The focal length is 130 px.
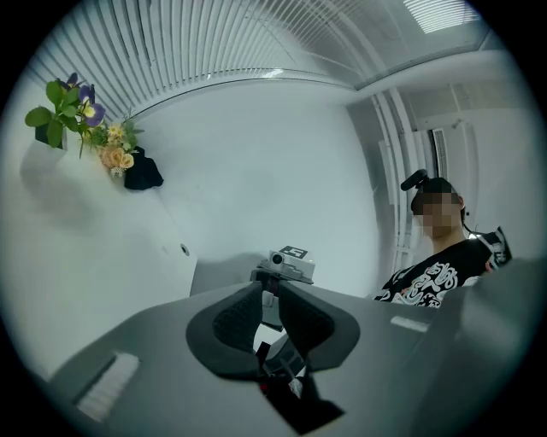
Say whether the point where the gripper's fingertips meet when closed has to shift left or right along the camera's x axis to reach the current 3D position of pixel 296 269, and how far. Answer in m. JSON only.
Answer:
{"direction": "right", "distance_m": 0.033}

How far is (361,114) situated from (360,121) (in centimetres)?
17.8

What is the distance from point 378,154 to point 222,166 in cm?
210.8

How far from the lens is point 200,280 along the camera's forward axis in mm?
649

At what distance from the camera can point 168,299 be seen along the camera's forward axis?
0.781 ft

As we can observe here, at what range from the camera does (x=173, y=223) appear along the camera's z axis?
0.548 metres

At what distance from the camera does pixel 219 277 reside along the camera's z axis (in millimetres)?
700

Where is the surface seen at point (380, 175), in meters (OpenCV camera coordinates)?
(1.599, -0.619, 1.550)

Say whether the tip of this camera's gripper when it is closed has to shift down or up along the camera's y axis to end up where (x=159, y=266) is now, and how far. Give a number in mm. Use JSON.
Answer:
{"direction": "down", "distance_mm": 90}

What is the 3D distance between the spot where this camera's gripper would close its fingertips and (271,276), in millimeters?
97

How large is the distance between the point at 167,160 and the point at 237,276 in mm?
778

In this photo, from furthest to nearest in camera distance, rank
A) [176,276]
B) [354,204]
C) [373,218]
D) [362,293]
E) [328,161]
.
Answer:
[362,293] → [373,218] → [354,204] → [328,161] → [176,276]

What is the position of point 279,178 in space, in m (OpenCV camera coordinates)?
(0.040, -0.248, 0.819)

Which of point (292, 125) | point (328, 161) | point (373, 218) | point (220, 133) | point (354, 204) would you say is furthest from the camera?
point (373, 218)

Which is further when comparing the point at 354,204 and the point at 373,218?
the point at 373,218

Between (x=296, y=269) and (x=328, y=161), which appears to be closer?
(x=296, y=269)

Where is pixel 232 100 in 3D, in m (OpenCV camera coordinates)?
(-0.244, -0.698, 0.593)

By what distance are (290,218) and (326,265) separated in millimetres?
636

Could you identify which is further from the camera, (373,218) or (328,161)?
(373,218)

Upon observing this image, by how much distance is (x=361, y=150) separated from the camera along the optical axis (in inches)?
50.02

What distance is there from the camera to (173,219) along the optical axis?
1.868 ft

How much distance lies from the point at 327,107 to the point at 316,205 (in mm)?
971

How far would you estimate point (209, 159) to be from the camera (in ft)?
2.031

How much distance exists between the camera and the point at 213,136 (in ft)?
1.983

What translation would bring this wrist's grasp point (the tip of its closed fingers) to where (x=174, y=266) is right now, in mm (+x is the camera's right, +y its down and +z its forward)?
(-351, 121, 255)

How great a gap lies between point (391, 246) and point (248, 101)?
10.692 ft

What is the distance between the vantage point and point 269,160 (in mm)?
774
